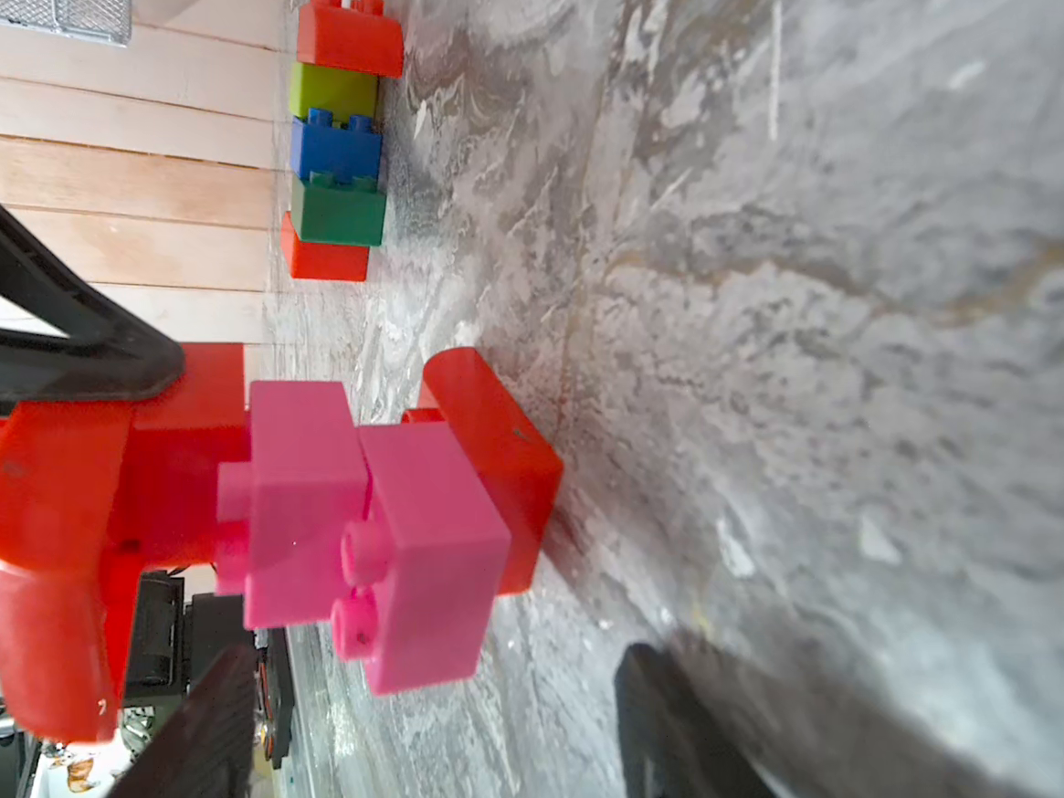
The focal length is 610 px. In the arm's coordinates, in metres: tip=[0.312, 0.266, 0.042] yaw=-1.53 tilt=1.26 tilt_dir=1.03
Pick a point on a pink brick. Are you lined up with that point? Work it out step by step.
Pink brick: pixel (423, 556)
Spot straight below the gripper: (610, 654)
Offset right in the picture ~ -0.001 m
Offset up in the picture ~ 0.018 m
Picture right, in the arm's axes = (cos(yaw), sin(yaw)) = (cos(-1.53), sin(-1.53)) = (0.041, -0.999)
Picture up, in the arm's axes = (-sin(yaw), cos(yaw)) = (0.999, 0.041)
Move = offset right * picture right + offset up * picture up = -0.001 * (0.041, -0.999) + 0.018 * (0.999, 0.041) = (0.018, 0.002) m
New position = tip + move = (0.312, 0.266) + (0.018, 0.002) = (0.330, 0.268) m
Distance to move = sqrt(0.018**2 + 0.002**2) = 0.018 m
Lined up (within 0.02 m)? 0.018 < 0.02, so yes
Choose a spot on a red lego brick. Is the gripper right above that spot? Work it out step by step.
Red lego brick: pixel (350, 38)
Spot straight below the gripper: (610, 654)
Offset right in the picture ~ -0.115 m
Offset up in the picture ~ 0.159 m
Picture right, in the arm's axes = (cos(yaw), sin(yaw)) = (cos(-1.53), sin(-1.53)) = (0.041, -0.999)
Picture up, in the arm's axes = (-sin(yaw), cos(yaw)) = (0.999, 0.041)
Move = offset right * picture right + offset up * picture up = -0.115 * (0.041, -0.999) + 0.159 * (0.999, 0.041) = (0.154, 0.121) m
New position = tip + move = (0.312, 0.266) + (0.154, 0.121) = (0.466, 0.387) m
Distance to move = sqrt(0.154**2 + 0.121**2) = 0.196 m
Lined up (within 0.02 m)? 0.196 >= 0.02, so no
